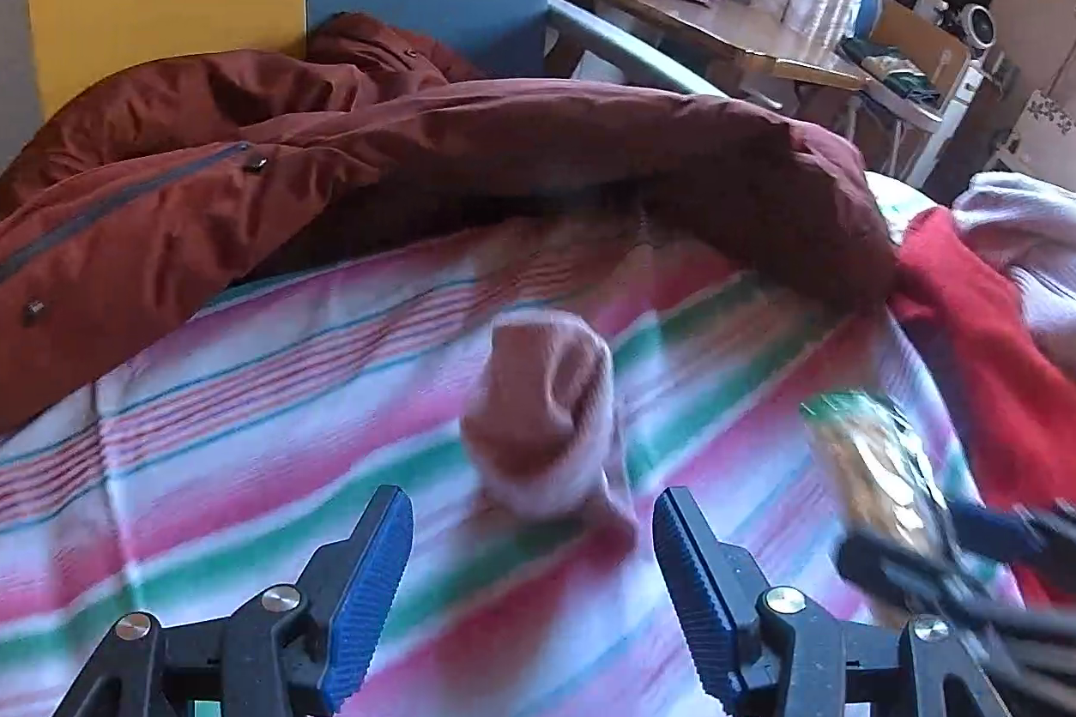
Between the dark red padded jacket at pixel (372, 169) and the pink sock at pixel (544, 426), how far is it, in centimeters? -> roughly 15.4 centimeters
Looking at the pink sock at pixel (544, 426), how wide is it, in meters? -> roughly 0.045 meters
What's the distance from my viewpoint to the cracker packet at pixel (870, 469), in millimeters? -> roughly 141 millimeters
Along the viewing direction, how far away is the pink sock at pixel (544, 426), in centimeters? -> roughly 13.6 centimeters
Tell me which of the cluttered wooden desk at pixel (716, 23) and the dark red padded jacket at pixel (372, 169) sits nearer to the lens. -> the dark red padded jacket
